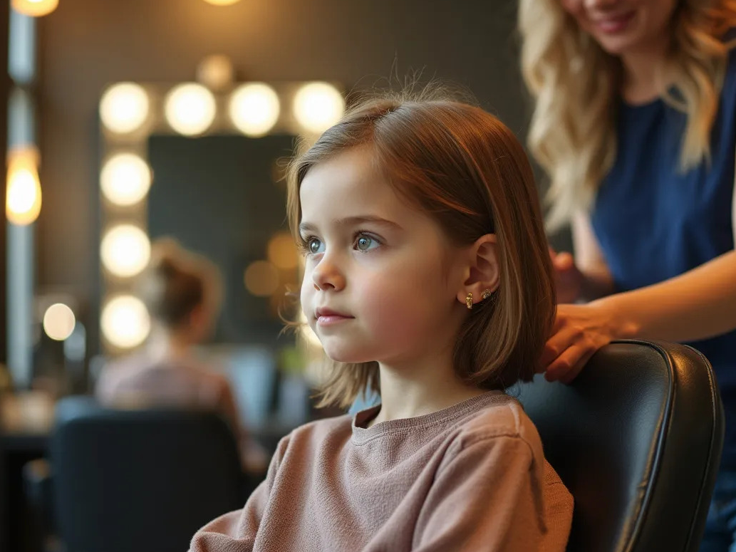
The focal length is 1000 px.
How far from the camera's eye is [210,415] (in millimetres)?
2350

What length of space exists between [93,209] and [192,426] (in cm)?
233

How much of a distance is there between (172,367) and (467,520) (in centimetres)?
227

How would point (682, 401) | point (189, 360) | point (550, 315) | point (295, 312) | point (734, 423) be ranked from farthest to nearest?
point (295, 312) > point (189, 360) > point (734, 423) > point (550, 315) > point (682, 401)

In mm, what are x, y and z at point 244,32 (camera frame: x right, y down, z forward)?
(-503, -989, 4053)

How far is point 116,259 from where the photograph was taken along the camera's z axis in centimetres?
443

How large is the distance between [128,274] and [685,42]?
3.43 m

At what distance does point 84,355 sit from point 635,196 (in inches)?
124

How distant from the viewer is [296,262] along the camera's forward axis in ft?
14.0

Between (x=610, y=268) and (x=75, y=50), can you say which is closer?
(x=610, y=268)

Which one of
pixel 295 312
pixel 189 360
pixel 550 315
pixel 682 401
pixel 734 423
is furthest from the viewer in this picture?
pixel 295 312

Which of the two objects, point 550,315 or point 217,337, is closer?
point 550,315

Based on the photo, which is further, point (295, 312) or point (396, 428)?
point (295, 312)

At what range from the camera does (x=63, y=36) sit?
4232 millimetres

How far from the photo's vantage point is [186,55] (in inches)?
166

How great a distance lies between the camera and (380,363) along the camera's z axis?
1074 mm

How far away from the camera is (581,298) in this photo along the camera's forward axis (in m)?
1.54

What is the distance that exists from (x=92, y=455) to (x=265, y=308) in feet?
6.17

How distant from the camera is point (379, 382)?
120 cm

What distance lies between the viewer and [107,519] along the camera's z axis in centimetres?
249

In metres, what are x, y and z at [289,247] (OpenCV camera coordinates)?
(-0.33, -0.12, 4.24)

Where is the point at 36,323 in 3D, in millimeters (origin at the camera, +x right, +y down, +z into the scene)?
(-1375, 195, 4162)

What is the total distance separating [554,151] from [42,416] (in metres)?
2.41
